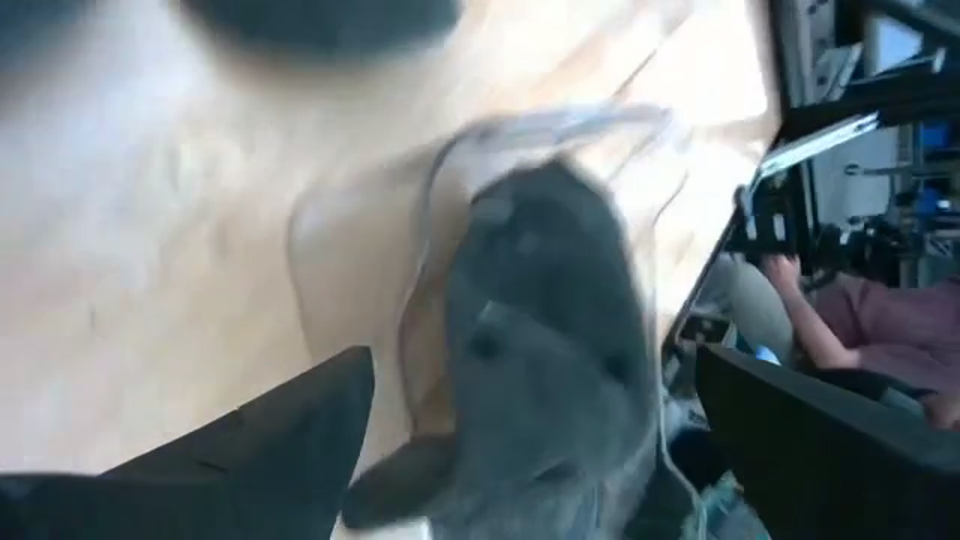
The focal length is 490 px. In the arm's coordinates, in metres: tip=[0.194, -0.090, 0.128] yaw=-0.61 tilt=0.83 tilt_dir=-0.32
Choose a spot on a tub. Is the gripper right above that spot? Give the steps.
Tub: pixel (347, 255)
Going straight down, the gripper lands at: (275, 292)
Offset right in the picture ≈ 0.034 m
Offset up in the picture ≈ 0.013 m
Picture right, in the arm's axes = (cos(yaw), sin(yaw)) = (cos(-0.61), sin(-0.61)) = (0.820, -0.573)
Picture up, in the arm's axes = (-sin(yaw), cos(yaw)) = (0.573, 0.820)
Move = offset right * picture right + offset up * picture up = 0.034 * (0.820, -0.573) + 0.013 * (0.573, 0.820) = (0.035, -0.009) m
Target = tip + move = (0.194, -0.090) + (0.035, -0.009) = (0.229, -0.099) m
Distance to move = sqrt(0.035^2 + (-0.009)^2) = 0.036 m
Lined up (within 0.02 m)? 0.036 >= 0.02, so no
